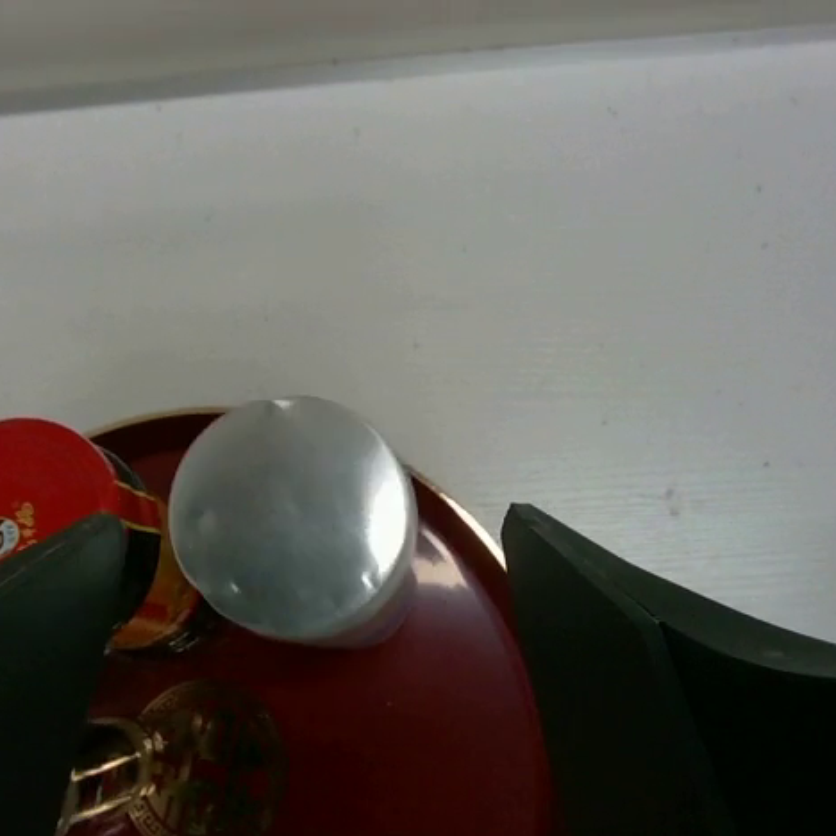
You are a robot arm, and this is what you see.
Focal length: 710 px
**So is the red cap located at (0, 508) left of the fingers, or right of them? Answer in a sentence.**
The side of the gripper that the red cap located at (0, 508) is on is the left.

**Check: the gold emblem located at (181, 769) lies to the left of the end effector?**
Yes.

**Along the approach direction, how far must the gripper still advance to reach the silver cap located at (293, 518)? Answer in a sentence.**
Depth-wise, along the approach, the silver cap located at (293, 518) lies in front of the fingers by 0.8 cm.

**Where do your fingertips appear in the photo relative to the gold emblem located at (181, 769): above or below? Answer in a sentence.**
In the photo, the fingertips are above the gold emblem located at (181, 769).

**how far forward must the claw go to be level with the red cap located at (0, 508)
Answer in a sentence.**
Along the tool axis, the red cap located at (0, 508) sits beyond the tool tip by 2.5 cm.

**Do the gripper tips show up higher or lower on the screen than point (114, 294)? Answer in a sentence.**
The gripper tips are lower in the photo.

